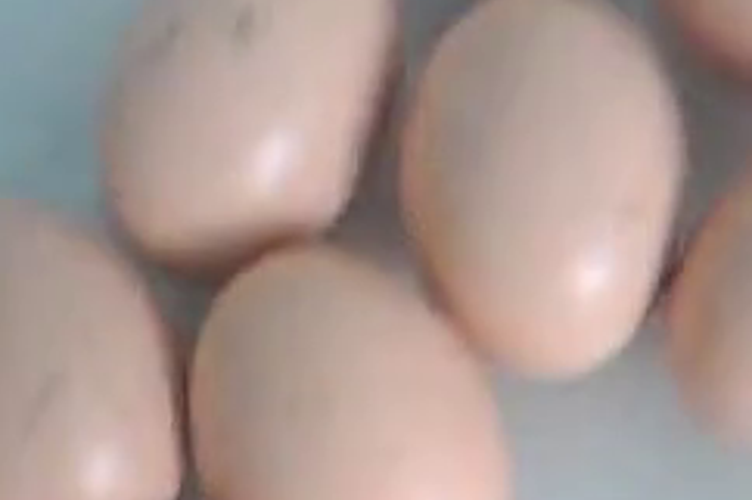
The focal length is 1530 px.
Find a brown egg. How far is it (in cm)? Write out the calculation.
Pixel: (542, 135)
Opposite edges: (402, 180), (678, 180)
Apparent size = 678 - 402 = 276 px
Real size ≈ 3.9 cm
Distance = focal length * real size / apparent size = 1530 * 3.9 / 276 = 21.6 cm
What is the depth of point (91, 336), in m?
0.210
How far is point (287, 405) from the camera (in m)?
0.208
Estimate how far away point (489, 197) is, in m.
0.213
